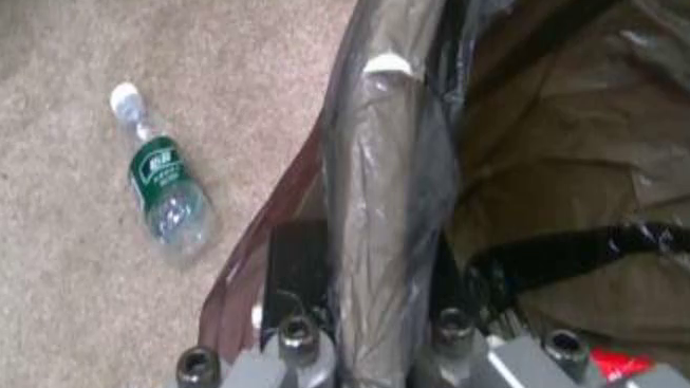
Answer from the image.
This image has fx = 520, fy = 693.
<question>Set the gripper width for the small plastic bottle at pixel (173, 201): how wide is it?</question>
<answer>About 6 centimetres, judging by the image.</answer>
